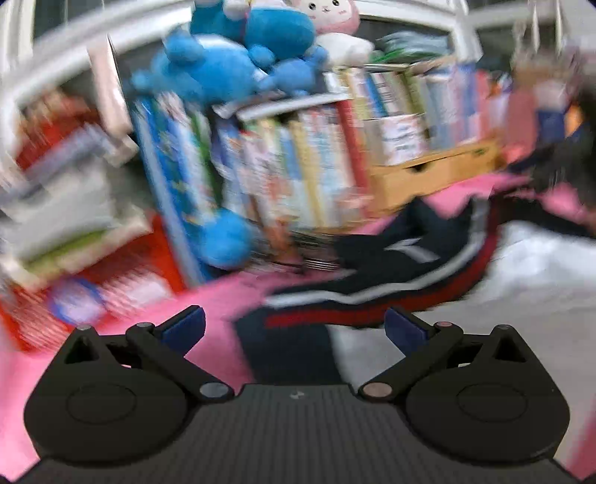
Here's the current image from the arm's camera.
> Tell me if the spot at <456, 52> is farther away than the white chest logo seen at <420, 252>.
yes
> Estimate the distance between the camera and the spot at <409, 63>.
54.7cm
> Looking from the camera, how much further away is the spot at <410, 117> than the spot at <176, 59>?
19.6cm
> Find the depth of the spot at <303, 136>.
46.6cm
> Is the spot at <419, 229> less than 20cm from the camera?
no
